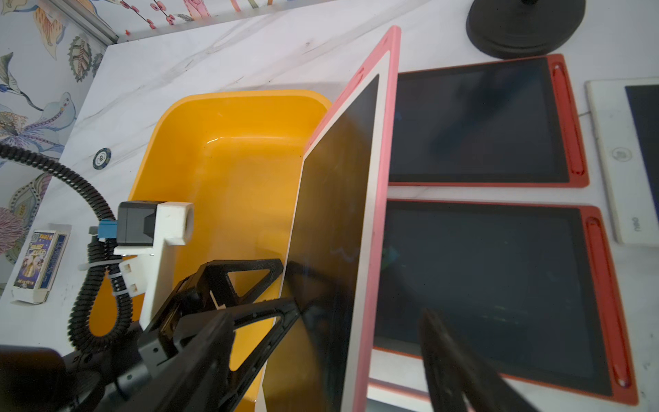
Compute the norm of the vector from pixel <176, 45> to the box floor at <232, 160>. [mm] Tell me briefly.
The segment joining pixel <176, 45> and the box floor at <232, 160> has a length of 314 mm.
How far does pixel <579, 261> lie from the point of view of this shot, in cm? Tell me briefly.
Pixel <579, 261> appears at a camera distance of 20 cm.
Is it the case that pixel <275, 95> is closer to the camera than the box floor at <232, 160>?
Yes
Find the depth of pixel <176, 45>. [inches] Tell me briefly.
Seen from the camera, pixel <176, 45> lies at a depth of 18 in.
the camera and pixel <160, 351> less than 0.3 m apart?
Yes
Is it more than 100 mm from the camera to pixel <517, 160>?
Yes
